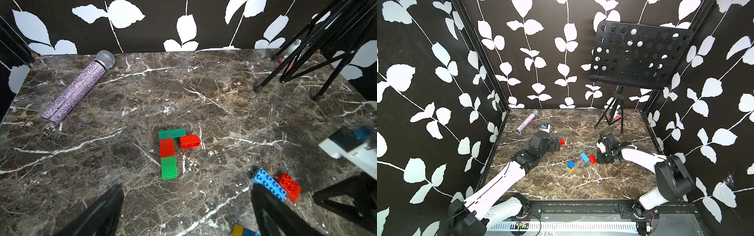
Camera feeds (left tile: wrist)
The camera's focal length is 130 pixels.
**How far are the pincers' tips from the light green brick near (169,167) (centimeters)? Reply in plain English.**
It measures 18.8 centimetres.

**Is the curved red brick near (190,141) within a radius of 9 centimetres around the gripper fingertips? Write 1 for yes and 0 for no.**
0

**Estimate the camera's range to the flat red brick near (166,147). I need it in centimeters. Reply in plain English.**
29.2 centimetres, roughly.

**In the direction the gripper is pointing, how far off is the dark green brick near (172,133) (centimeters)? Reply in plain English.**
19.4 centimetres forward.

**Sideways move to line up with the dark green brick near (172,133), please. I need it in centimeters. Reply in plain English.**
Maybe 3.0 centimetres to the left.

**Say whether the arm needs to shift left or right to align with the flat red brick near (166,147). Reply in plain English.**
Should be left.

